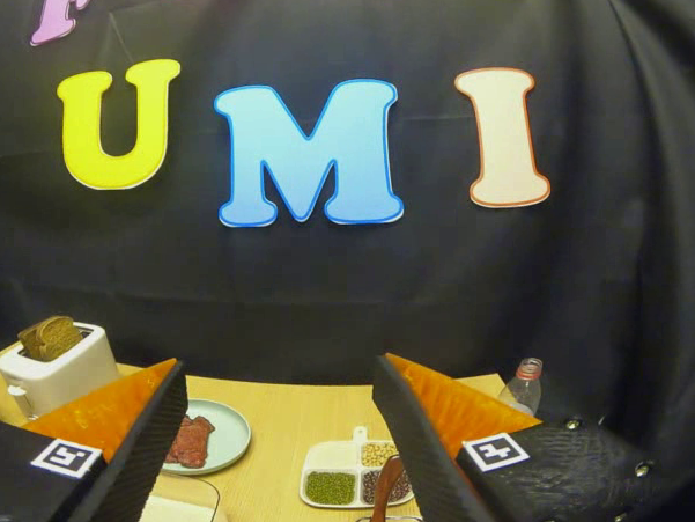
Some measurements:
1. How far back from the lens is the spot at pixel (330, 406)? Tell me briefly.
Measured from the camera, the spot at pixel (330, 406) is 0.619 m away.
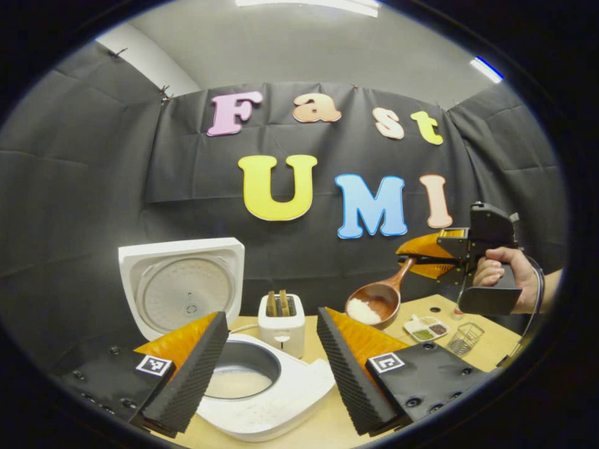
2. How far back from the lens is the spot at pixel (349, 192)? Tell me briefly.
Measured from the camera, the spot at pixel (349, 192) is 0.874 m away.
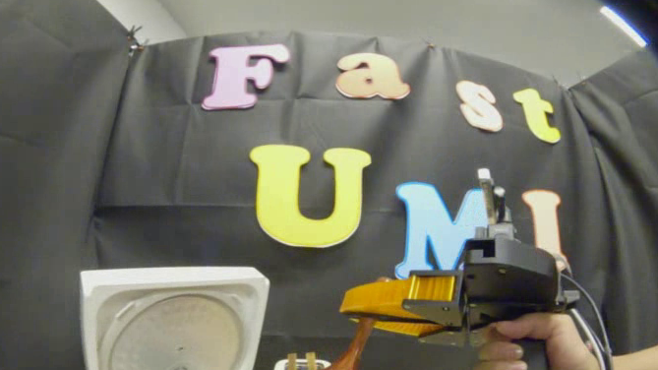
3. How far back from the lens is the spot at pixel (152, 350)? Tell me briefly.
Measured from the camera, the spot at pixel (152, 350) is 0.275 m away.
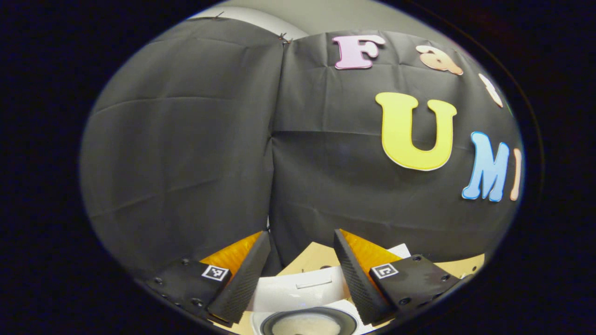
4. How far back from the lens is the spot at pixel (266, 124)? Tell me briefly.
Measured from the camera, the spot at pixel (266, 124) is 0.684 m away.
